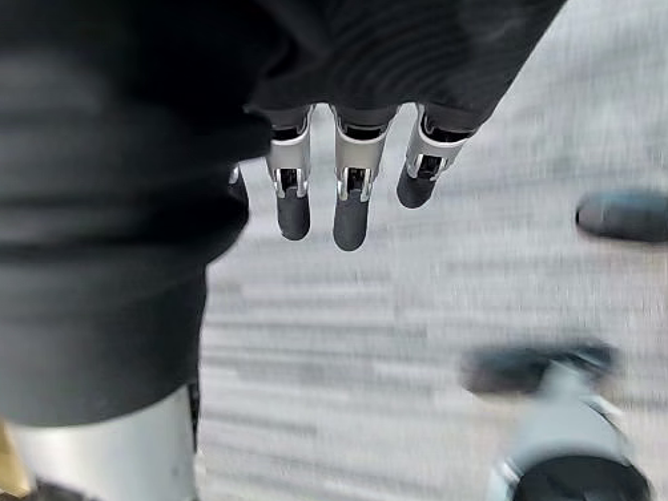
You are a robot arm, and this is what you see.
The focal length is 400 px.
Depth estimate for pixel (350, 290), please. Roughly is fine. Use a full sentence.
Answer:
The camera is separated from pixel (350, 290) by 66 cm.
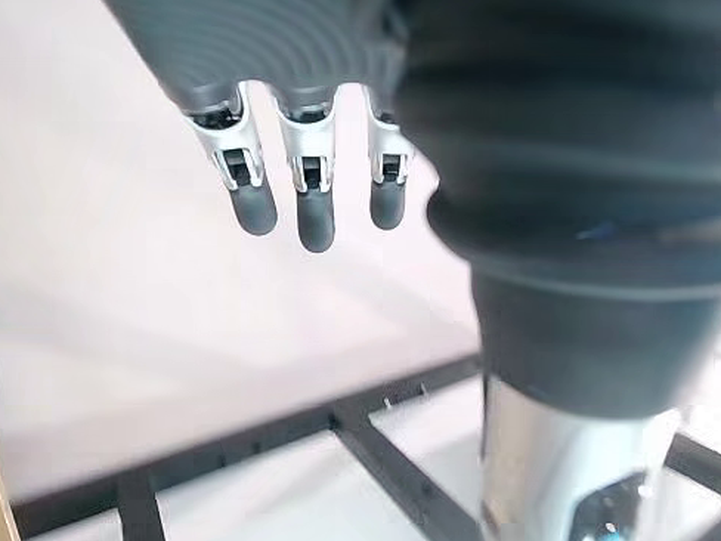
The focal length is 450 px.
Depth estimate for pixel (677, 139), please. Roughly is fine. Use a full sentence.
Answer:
The camera is separated from pixel (677, 139) by 4 cm.
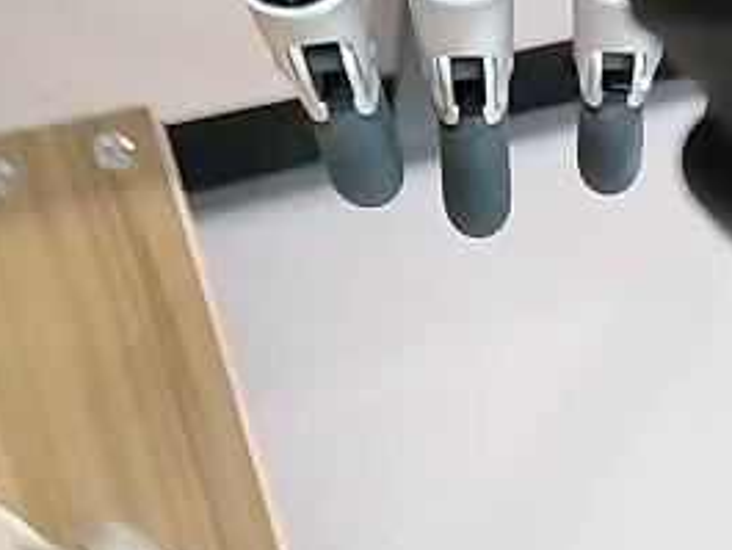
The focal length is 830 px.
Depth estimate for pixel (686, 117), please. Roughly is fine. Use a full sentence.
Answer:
The camera is separated from pixel (686, 117) by 29 cm.
